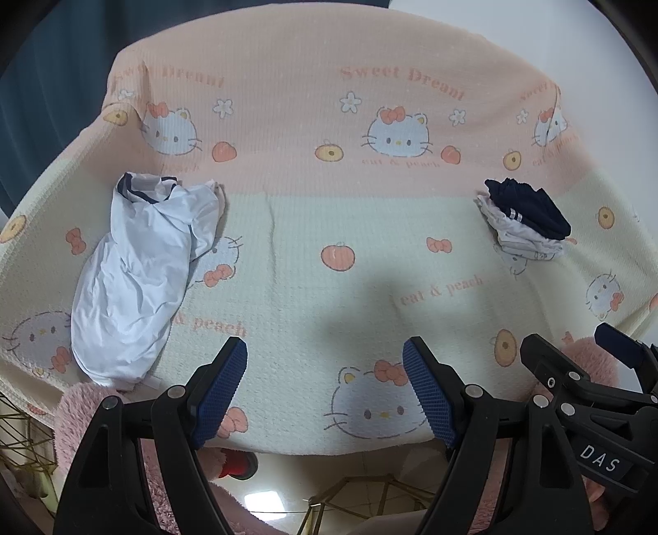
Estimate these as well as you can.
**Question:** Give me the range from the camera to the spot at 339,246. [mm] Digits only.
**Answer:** 444

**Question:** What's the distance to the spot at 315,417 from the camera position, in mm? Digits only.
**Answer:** 285

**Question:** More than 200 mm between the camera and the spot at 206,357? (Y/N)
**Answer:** Y

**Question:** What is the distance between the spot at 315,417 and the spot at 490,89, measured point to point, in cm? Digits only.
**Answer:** 80.0

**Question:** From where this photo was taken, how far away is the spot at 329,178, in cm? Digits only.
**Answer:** 55.9

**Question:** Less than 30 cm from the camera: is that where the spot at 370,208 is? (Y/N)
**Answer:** N

